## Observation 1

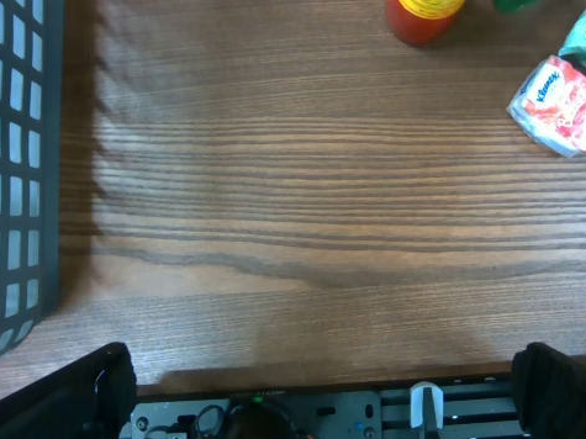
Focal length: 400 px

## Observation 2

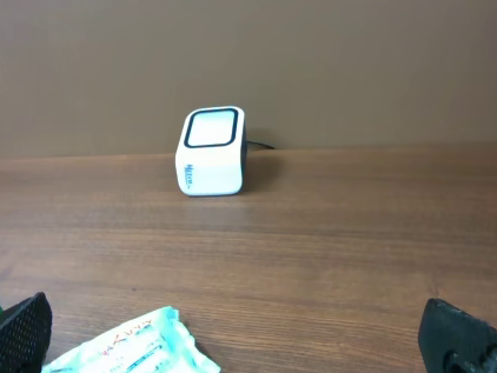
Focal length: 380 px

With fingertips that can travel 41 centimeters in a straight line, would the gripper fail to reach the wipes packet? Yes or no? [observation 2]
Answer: No
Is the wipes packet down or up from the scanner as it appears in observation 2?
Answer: Down
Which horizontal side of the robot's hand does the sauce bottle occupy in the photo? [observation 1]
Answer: Right
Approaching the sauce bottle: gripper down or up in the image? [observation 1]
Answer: Up
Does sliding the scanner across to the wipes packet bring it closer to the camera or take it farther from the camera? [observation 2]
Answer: Closer
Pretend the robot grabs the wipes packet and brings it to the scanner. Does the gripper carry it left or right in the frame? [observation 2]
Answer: Right
